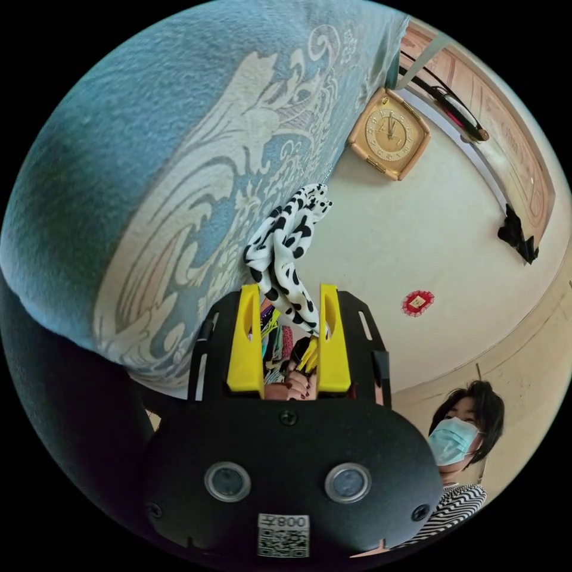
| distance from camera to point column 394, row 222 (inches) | 39.5 |
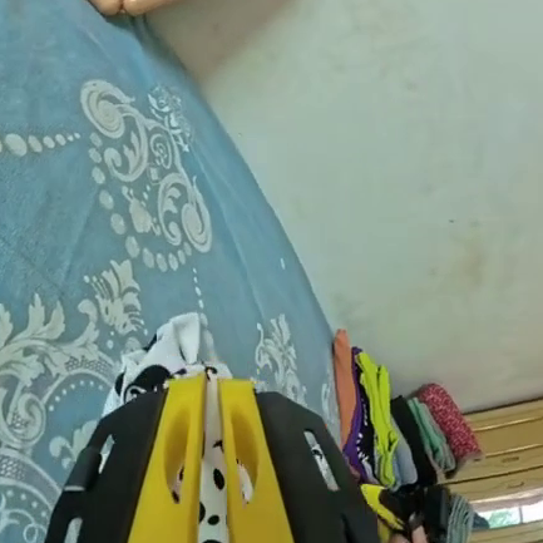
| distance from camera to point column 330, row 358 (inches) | 49.8 |
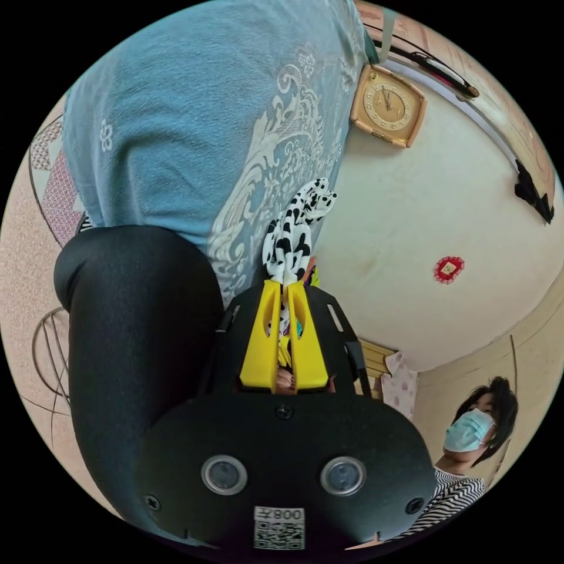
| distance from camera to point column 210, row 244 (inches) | 6.0 |
